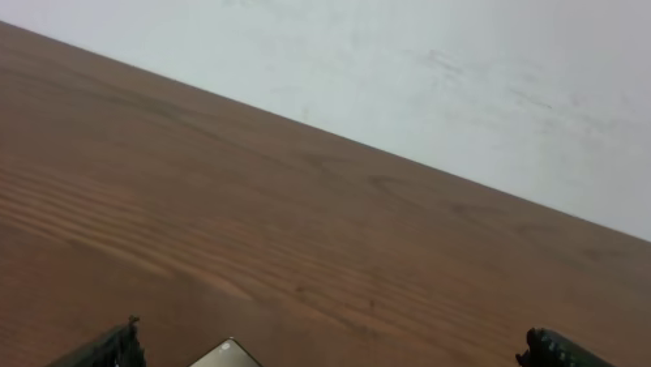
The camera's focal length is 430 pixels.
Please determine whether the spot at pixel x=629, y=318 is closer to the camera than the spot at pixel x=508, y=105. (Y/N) Y
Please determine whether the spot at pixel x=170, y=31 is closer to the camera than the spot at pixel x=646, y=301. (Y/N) N
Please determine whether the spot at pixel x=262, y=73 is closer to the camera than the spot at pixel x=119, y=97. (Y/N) N
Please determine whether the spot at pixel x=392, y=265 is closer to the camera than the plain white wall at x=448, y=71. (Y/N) Y
